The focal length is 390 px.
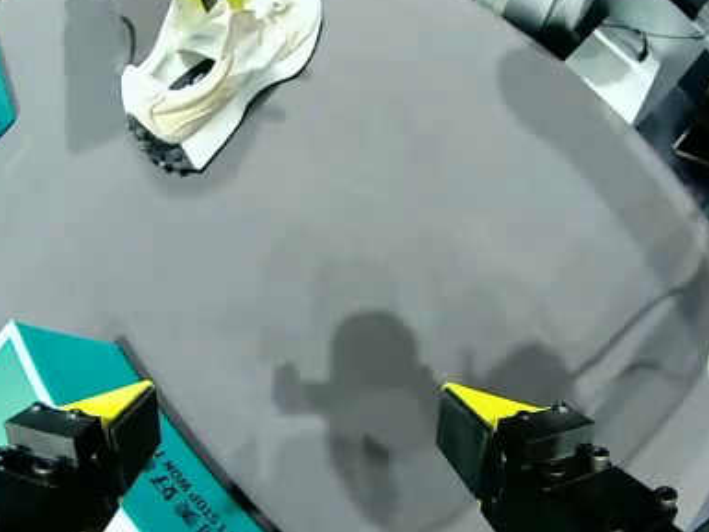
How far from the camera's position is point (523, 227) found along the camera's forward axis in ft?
1.163

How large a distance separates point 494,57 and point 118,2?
586 millimetres

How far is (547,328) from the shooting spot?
329mm

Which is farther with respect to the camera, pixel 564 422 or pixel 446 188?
pixel 446 188

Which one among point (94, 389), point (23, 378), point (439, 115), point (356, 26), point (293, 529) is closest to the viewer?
point (23, 378)

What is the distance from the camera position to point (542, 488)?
6.2 centimetres

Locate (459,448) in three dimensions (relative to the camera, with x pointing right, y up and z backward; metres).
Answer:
(0.031, -0.053, -0.102)

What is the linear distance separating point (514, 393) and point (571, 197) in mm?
209

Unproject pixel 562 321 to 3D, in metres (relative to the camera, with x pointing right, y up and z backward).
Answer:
(0.199, -0.053, -0.332)

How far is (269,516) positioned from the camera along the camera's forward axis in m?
0.278

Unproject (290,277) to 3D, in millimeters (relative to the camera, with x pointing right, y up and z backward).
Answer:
(-56, -10, -335)

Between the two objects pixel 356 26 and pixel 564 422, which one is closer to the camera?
pixel 564 422

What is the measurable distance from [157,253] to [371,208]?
20.6 cm

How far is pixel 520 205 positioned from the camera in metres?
0.360

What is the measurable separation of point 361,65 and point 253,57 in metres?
0.131

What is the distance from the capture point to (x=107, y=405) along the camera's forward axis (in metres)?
0.082

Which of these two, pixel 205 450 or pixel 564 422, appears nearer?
pixel 564 422

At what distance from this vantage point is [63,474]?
0.167 ft

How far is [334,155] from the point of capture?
1.205 feet

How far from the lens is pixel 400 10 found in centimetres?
43.0

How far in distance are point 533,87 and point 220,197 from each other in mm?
383

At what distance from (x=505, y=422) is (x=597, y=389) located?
320mm

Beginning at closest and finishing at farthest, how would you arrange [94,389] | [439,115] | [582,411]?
[94,389]
[582,411]
[439,115]
